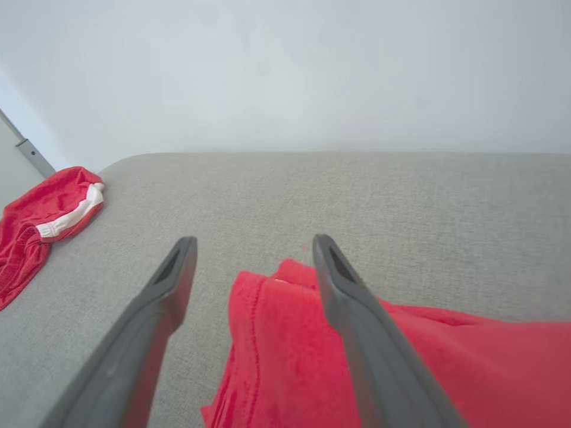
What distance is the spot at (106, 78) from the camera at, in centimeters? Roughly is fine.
68 centimeters
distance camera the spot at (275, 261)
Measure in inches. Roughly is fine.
10 inches
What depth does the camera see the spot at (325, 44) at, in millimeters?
454 millimeters
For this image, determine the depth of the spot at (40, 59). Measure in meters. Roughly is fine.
0.73 meters
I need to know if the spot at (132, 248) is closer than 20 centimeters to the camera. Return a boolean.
false
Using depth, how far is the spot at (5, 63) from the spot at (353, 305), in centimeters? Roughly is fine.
121 centimeters
